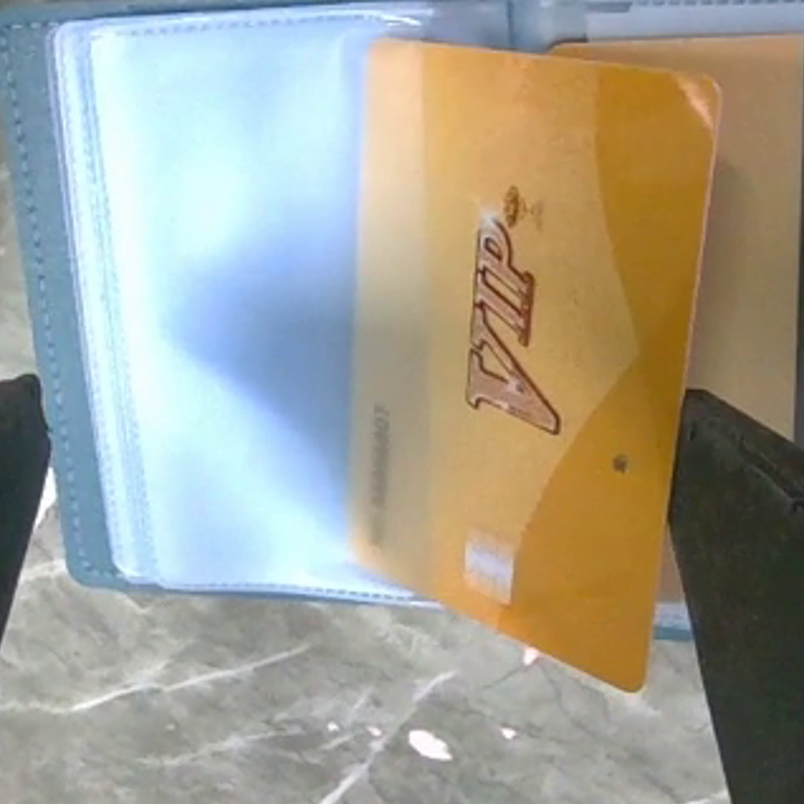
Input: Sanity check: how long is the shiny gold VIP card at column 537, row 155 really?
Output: 8.4 cm
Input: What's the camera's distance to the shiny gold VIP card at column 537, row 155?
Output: 14.6 cm
